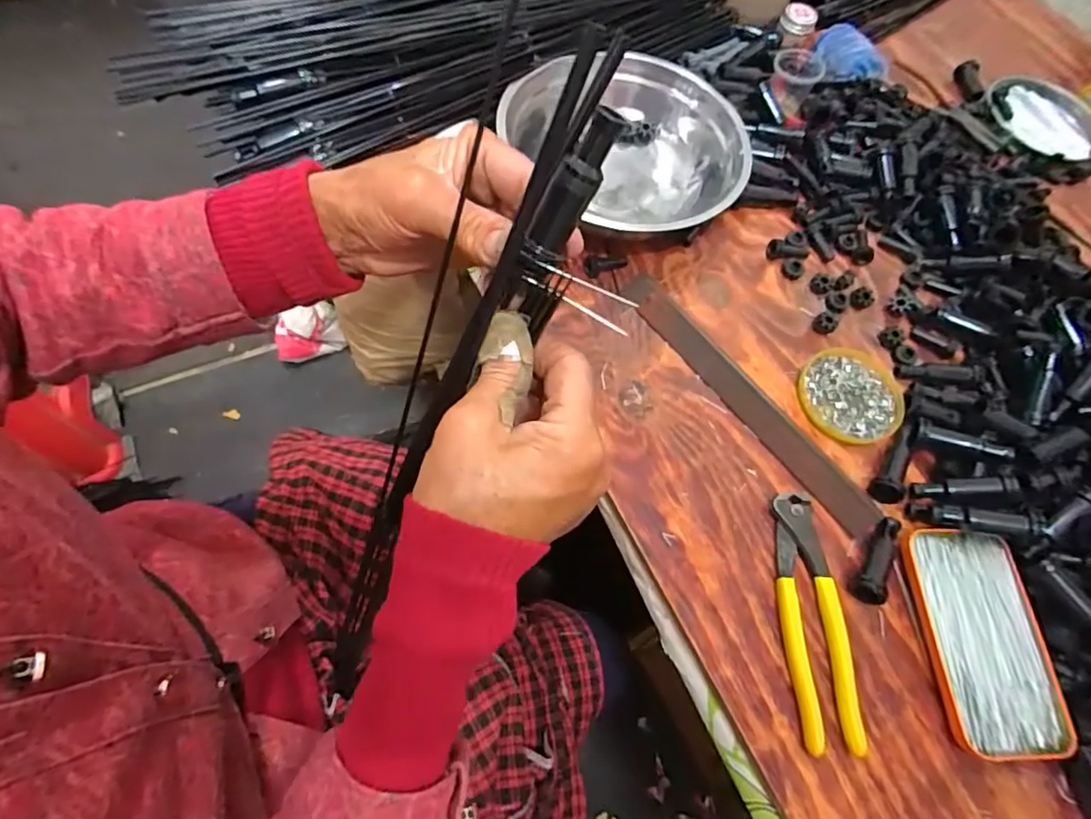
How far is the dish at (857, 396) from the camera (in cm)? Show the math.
Opposite edges: (797, 395), (903, 396)
Real size across the line of sight ≈ 9.0 cm
Size in pixels = √((903 - 797)² + (396 - 395)²) = 106 px
Focal length ≈ 580 px
Depth = focal length · real size / size in pixels = 580 · 9.0 / 106 = 49.2 cm
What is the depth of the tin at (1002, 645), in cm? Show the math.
Opposite edges: (947, 529), (1023, 760)
Real size across the line of sight ≈ 16.7 cm
Size in pixels = √((1023 - 947)² + (760 - 529)²) = 243 px
Depth = focal length · real size / size in pixels = 580 · 16.7 / 243 = 39.9 cm
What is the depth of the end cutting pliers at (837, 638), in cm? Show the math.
Opposite edges: (777, 494), (824, 753)
Real size across the line of sight ≈ 18.1 cm
Size in pixels = √((824 - 777)² + (753 - 494)²) = 263 px
Depth = focal length · real size / size in pixels = 580 · 18.1 / 263 = 39.9 cm
